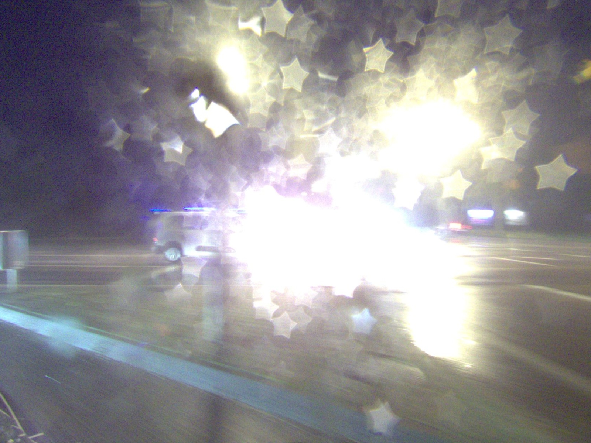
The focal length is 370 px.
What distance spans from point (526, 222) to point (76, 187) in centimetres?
7658

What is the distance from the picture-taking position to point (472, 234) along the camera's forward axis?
42.5 meters

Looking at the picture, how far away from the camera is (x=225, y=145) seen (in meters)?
4.10

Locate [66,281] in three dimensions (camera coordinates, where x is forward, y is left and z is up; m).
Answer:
(9.64, 5.96, -1.52)

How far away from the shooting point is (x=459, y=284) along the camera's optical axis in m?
8.44

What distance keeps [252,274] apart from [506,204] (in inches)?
1419

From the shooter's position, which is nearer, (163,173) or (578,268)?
(578,268)

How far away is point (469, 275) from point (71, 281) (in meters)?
10.4

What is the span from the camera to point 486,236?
39532 mm

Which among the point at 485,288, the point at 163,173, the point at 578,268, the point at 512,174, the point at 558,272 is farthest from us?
the point at 163,173

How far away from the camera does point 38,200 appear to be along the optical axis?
158ft

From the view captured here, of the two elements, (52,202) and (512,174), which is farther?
(52,202)

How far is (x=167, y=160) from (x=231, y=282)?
108 feet

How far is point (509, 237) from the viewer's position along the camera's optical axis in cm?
3687

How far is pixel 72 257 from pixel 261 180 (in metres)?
19.0

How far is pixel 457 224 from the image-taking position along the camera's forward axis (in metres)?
31.7

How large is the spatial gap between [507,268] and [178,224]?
10.7 meters

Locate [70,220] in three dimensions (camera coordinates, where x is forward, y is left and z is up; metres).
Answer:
(38.72, 23.55, 0.14)

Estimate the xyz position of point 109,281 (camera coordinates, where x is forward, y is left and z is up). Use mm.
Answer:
(9670, 4853, -1512)

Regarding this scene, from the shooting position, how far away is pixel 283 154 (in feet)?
20.3

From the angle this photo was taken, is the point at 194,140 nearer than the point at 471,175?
Yes

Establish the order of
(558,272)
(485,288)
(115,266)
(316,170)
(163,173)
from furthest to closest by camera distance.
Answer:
(163,173) → (115,266) → (558,272) → (485,288) → (316,170)

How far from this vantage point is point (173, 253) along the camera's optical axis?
1304cm
